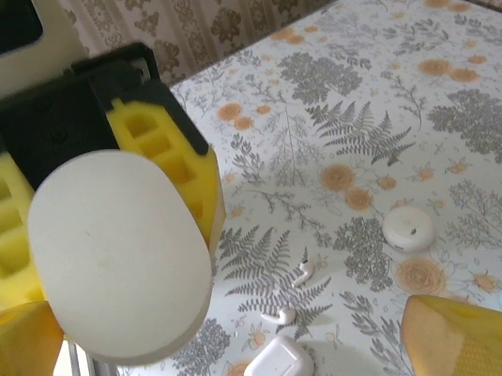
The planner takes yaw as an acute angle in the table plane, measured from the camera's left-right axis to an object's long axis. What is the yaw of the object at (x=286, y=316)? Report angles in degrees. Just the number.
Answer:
6
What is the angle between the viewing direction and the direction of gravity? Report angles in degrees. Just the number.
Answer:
40
